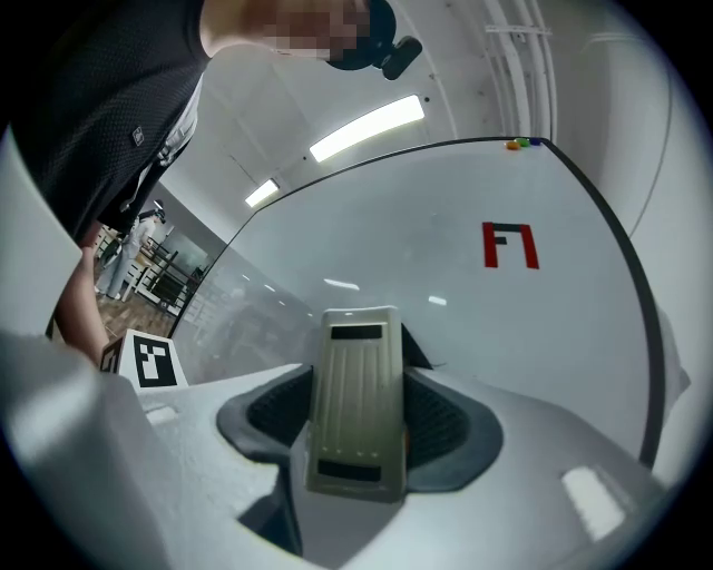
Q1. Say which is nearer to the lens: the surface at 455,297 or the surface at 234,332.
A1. The surface at 455,297

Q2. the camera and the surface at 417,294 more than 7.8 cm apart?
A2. Yes

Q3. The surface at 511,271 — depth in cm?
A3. 10.1 cm

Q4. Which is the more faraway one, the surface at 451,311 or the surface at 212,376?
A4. The surface at 212,376

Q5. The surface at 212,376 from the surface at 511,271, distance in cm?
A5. 41.0 cm

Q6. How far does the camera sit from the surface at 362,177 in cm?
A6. 30.0 cm

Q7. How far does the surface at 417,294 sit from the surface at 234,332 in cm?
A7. 27.8 cm

